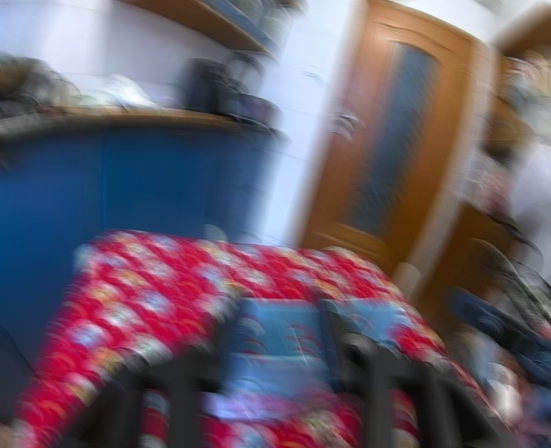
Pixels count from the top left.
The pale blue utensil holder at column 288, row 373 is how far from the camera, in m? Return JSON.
{"result_m": 0.148}
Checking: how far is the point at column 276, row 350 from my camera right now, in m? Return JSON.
{"result_m": 0.216}
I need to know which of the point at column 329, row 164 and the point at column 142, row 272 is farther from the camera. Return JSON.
{"result": "point at column 329, row 164"}
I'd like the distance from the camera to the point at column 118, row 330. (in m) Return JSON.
{"result_m": 0.222}
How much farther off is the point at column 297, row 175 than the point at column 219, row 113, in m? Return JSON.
{"result_m": 0.462}
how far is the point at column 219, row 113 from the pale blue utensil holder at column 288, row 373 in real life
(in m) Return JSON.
{"result_m": 1.213}
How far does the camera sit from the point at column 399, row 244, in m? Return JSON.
{"result_m": 1.461}
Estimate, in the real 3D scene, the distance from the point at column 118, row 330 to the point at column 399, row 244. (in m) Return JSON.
{"result_m": 1.594}
